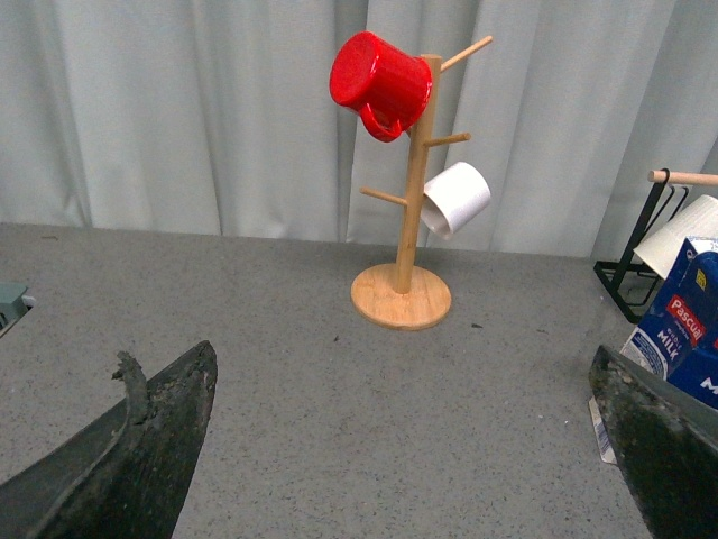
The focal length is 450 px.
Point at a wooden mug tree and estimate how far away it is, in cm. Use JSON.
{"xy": [399, 297], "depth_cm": 57.0}
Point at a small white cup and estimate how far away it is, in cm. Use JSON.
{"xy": [457, 193], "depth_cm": 49.8}
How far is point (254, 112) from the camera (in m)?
0.595
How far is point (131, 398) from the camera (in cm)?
7.5
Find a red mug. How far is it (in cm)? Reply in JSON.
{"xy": [377, 81], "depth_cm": 37.7}
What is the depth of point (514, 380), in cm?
47.7
